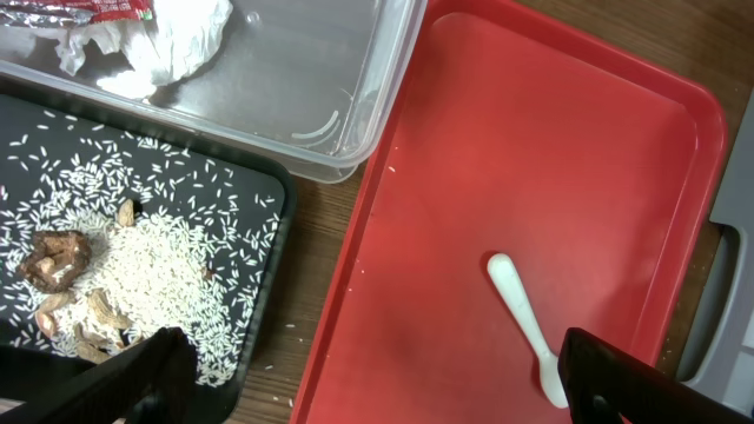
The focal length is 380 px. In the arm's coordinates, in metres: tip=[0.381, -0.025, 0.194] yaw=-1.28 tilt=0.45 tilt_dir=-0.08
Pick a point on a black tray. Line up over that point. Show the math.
Black tray: pixel (32, 370)
Spot straight below the gripper: (333, 245)
Offset right in the image ≈ -0.203 m
Offset up in the image ≈ -0.080 m
Image right, in the arm's axes = (cos(yaw), sin(yaw)) = (cos(-1.28), sin(-1.28)) = (0.287, -0.958)
Image up, in the arm's axes = (-sin(yaw), cos(yaw)) = (0.958, 0.287)
Move = offset right × image right + offset up × image up = -0.203 × (0.287, -0.958) + (-0.080) × (0.958, 0.287) = (-0.135, 0.172) m
New position = tip + move = (0.381, -0.025) + (-0.135, 0.172) = (0.246, 0.147) m
Distance to move = √((-0.135)² + 0.172²) = 0.219 m
Lined up to begin with (within 0.02 m)? 0.219 ≥ 0.02, so no
